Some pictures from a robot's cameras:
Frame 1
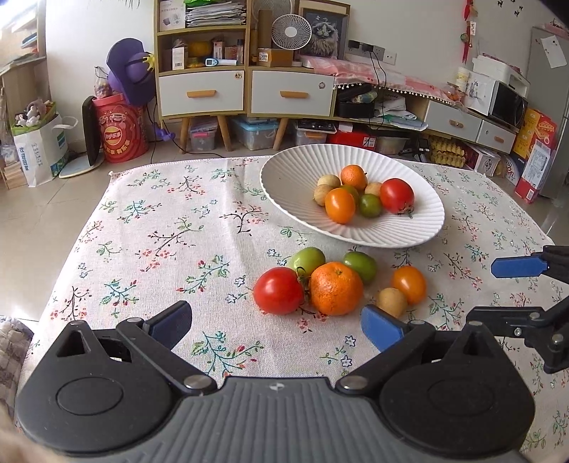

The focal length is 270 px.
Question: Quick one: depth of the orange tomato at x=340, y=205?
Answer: about 24.7 cm

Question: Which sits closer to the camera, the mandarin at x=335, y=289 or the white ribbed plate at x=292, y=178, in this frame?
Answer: the mandarin

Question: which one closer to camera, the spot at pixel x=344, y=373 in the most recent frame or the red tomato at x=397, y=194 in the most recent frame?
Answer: the spot at pixel x=344, y=373 in the most recent frame

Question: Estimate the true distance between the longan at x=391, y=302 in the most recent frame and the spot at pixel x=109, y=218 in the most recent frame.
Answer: about 30.5 cm

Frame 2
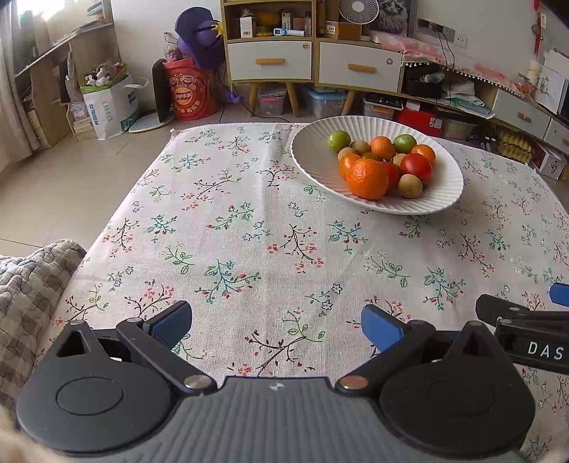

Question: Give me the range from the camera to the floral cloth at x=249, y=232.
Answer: about 25.6 cm

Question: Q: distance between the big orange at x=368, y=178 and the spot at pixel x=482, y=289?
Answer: about 15.8 cm

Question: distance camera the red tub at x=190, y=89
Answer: about 106.3 cm

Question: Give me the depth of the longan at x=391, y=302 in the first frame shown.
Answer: about 18.3 cm

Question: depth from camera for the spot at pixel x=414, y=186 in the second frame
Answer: about 23.4 cm

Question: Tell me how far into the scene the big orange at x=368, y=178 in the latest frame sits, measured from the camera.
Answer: about 21.7 cm

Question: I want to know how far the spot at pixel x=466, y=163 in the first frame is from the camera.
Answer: about 135.4 cm

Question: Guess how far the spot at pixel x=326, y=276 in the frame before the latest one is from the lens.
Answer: about 18.6 cm

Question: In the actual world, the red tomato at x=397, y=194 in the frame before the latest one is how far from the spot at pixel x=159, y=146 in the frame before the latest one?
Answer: about 120.3 cm

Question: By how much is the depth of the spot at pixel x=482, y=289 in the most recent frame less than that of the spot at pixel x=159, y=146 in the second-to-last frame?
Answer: 94.3 cm

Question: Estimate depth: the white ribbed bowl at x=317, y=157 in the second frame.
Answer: about 29.3 cm

